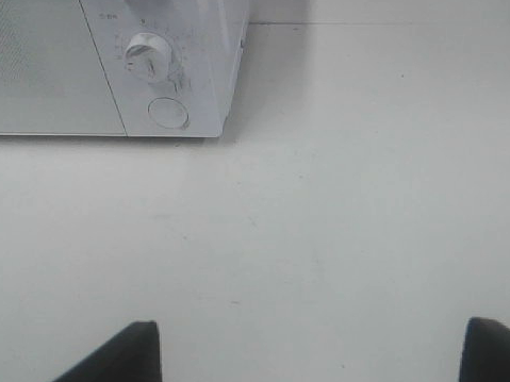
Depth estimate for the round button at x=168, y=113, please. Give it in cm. The camera is 50 cm from the round button at x=168, y=113.
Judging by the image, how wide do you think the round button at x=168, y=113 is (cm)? Somewhere near 4 cm.
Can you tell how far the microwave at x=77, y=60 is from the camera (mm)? Depth: 458 mm.
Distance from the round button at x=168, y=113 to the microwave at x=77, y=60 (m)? Around 0.09 m, point to point.
